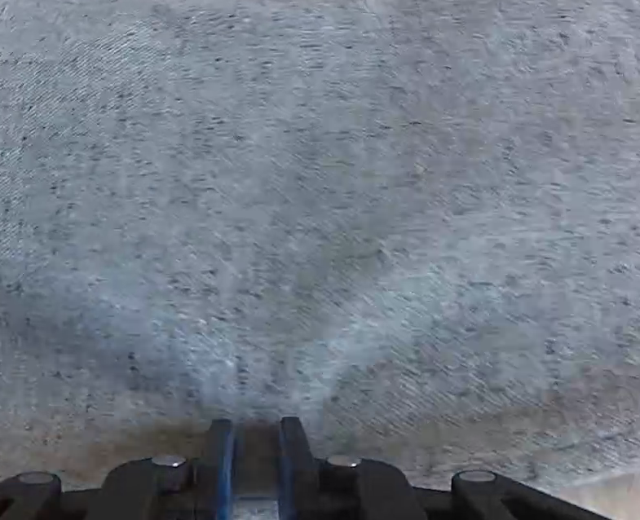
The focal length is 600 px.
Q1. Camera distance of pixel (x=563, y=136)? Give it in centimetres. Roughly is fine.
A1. 18 centimetres.

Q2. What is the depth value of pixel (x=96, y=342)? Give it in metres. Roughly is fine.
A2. 0.15 metres.

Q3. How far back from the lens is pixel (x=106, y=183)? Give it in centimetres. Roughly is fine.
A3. Depth: 18 centimetres.

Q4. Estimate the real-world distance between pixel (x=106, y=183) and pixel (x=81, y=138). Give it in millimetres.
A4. Around 20 millimetres, point to point.

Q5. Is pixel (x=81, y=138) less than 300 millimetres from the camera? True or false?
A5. true

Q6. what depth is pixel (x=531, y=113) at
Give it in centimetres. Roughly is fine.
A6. It's 19 centimetres away.

